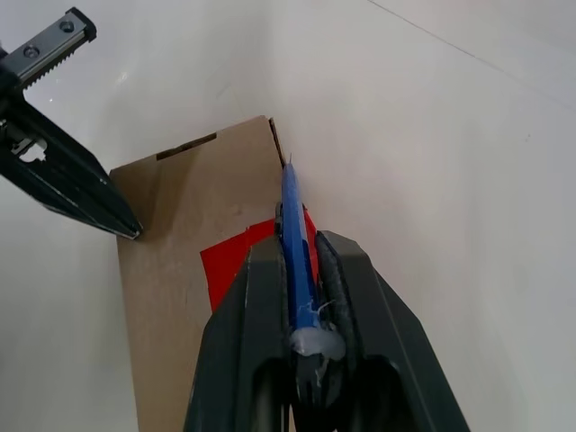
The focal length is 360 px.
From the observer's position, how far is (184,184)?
0.555ft

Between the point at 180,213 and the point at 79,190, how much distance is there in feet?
0.145

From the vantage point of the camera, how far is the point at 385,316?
2.43 inches

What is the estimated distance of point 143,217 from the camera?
0.552 ft

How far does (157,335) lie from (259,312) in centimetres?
10.3

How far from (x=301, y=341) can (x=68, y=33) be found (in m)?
0.173

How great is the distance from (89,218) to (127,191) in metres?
0.027

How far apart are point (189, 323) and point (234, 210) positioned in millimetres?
51

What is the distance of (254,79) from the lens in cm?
27.1

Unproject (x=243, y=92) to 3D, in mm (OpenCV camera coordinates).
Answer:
(-29, -91, 268)

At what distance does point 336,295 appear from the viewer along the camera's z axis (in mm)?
68

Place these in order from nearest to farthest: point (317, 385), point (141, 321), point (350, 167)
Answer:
point (317, 385)
point (141, 321)
point (350, 167)

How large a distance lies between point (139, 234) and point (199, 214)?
0.030 meters

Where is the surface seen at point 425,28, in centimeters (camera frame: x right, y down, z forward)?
(11.3, -14.5, 27.6)

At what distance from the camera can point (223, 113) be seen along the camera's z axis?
26.2 centimetres

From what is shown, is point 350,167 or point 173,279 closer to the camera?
point 173,279

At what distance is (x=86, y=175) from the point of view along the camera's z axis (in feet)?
0.514

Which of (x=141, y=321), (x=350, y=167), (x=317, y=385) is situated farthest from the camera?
(x=350, y=167)

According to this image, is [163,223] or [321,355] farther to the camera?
[163,223]

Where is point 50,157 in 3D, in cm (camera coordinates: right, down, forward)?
(-10.2, -2.5, 15.5)

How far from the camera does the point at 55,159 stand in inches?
6.10

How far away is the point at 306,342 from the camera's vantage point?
2.38 inches

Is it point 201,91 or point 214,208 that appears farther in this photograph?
point 201,91
